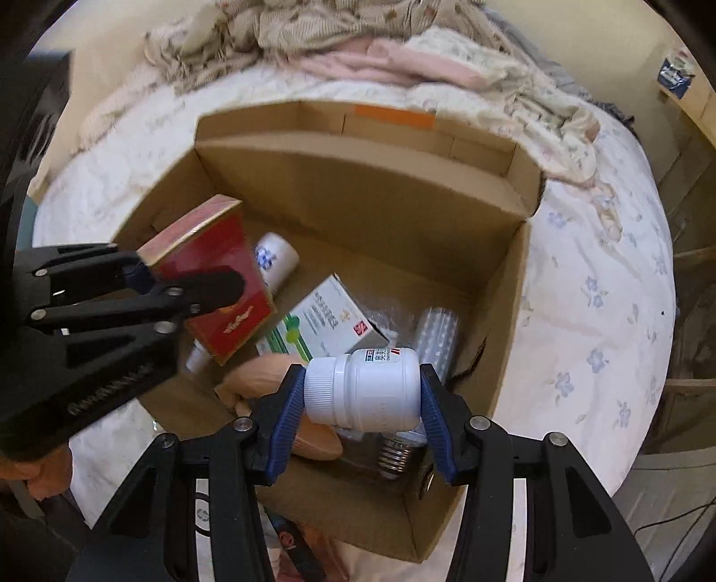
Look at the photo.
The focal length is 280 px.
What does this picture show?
It shows a gripper holding a small bottle over a cardboard box of assorted items on a bed.

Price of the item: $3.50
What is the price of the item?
The price is $3.50.

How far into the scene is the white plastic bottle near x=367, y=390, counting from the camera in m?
approximately 0.110 meters

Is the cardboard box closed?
No, it is open.

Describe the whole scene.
A black gripper with blue pads holds a white bottle above an open cardboard box. Inside the box are a red box, a white and green carton, a light bulb and a few other items. The box sits on a white sheet with blue flowers, with crumpled cloth behind it.

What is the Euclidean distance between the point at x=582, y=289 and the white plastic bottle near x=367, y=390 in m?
approximately 0.221 meters

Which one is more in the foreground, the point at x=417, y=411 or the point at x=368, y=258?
the point at x=417, y=411

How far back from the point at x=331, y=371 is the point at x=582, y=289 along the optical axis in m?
approximately 0.071 meters

